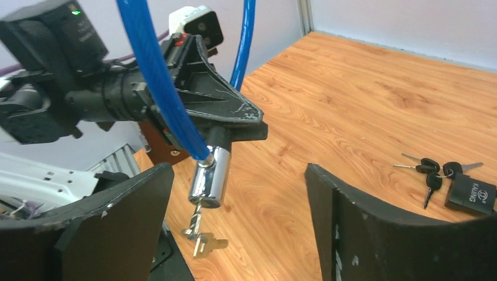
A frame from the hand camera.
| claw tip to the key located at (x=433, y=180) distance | 15 inches |
